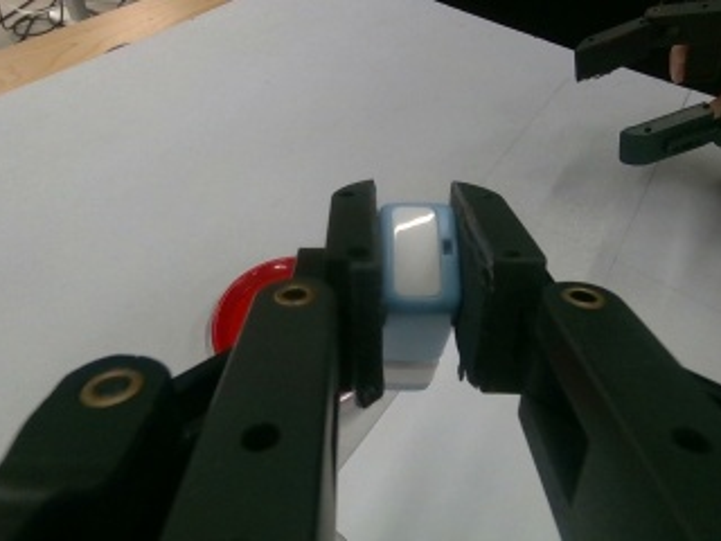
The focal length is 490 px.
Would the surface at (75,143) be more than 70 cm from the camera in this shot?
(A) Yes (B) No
(B) No
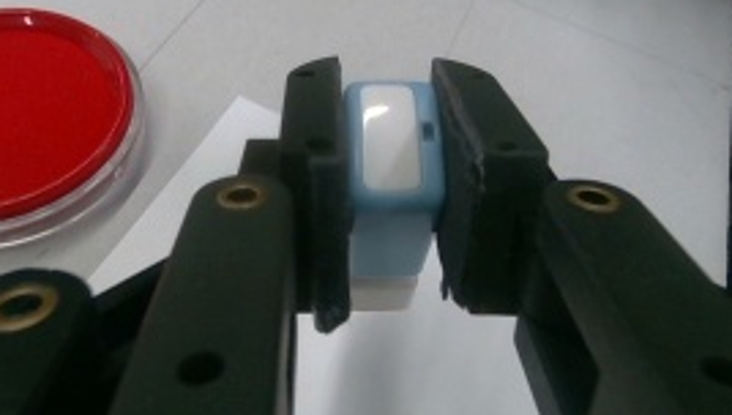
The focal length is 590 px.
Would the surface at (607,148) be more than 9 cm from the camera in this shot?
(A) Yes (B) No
(A) Yes
